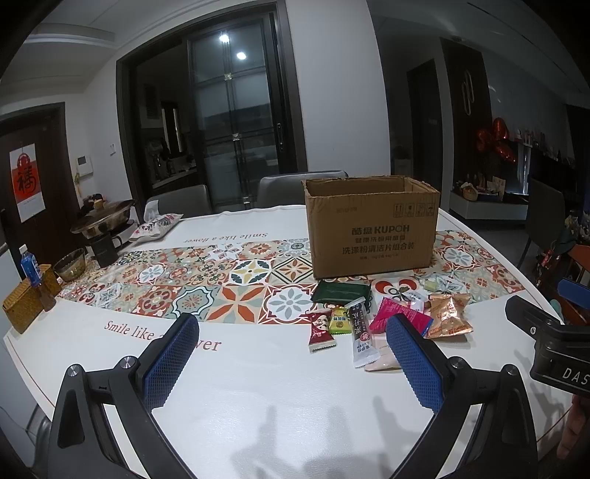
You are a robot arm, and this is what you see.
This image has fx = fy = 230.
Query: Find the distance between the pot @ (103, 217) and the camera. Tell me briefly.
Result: Estimated at 22.5 inches.
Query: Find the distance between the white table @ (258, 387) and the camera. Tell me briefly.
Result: Estimated at 9.0 inches.
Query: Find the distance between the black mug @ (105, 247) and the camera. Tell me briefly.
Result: Estimated at 22.1 inches.
